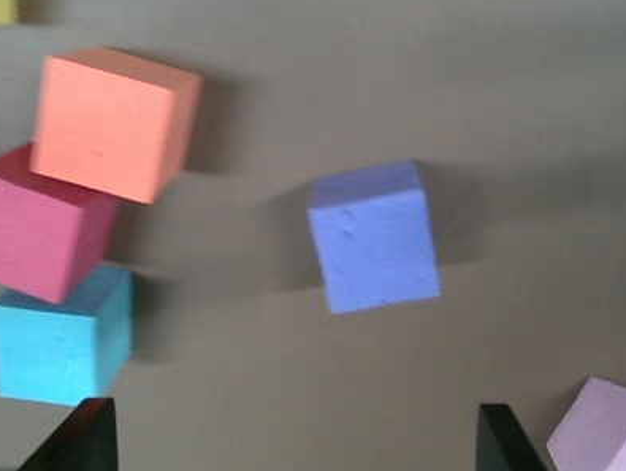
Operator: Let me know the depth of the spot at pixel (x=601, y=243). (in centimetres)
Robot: 37.5 centimetres
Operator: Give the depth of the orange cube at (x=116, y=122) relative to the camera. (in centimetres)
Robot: 29.8 centimetres
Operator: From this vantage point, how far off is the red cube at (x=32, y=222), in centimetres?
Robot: 32.4 centimetres
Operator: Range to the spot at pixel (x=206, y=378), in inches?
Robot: 16.7 inches
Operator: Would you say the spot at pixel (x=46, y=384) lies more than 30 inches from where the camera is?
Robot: Nope
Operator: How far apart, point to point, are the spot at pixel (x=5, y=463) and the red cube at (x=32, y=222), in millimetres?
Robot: 235 millimetres
